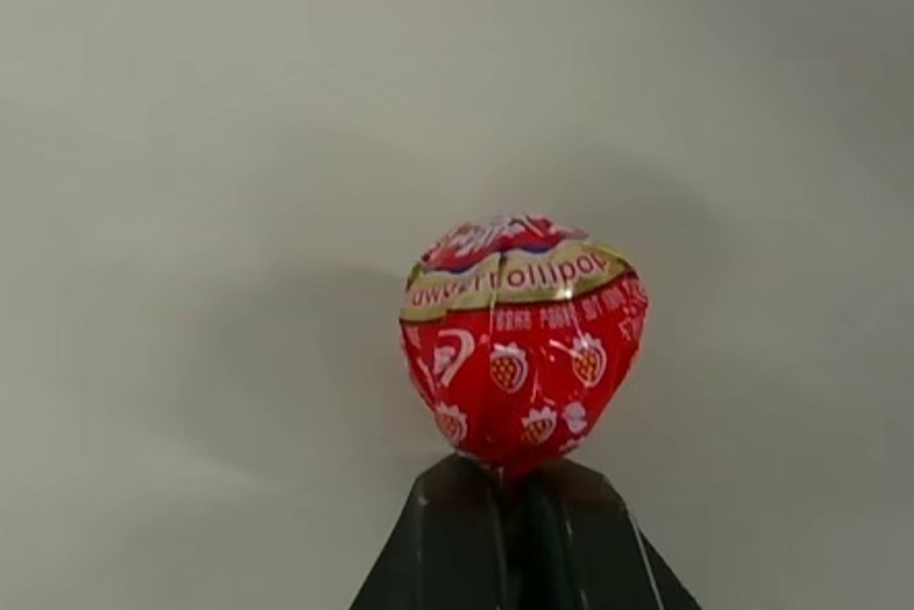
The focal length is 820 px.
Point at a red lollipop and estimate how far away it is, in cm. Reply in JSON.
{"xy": [518, 342], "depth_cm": 8.2}
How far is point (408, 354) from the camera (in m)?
0.09
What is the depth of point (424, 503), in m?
0.08
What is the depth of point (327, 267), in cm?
11.1
